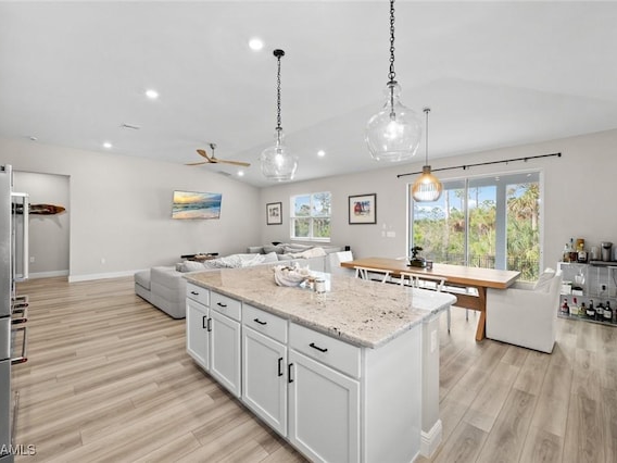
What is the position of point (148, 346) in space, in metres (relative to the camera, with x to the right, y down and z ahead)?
(-1.77, 1.27, 3.15)

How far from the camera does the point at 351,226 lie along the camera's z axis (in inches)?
283

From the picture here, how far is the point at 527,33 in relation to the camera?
232 centimetres

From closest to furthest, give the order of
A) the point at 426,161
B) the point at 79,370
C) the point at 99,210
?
the point at 79,370 → the point at 426,161 → the point at 99,210

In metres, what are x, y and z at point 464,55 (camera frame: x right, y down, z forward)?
(1.47, -1.66, 2.71)

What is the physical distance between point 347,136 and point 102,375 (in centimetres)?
464

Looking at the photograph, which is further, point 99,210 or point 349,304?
point 99,210

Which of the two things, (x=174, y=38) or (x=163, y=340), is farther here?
(x=163, y=340)

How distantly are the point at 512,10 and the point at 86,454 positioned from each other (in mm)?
4095

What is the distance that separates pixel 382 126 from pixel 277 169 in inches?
48.2

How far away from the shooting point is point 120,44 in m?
2.75

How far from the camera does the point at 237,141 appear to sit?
223 inches

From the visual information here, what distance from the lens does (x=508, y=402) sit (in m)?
2.16

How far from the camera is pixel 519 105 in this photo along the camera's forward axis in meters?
3.51

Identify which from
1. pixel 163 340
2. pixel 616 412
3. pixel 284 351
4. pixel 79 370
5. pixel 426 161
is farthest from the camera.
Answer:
pixel 426 161

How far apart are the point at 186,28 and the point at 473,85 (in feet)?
9.88

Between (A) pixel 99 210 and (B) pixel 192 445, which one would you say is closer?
(B) pixel 192 445

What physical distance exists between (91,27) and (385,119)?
2.72 m

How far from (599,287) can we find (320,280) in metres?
4.27

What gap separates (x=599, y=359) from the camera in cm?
281

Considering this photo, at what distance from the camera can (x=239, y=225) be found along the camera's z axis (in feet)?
30.4

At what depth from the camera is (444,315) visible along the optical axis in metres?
4.00

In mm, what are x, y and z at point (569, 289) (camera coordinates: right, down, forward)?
(3622, 807, 3966)
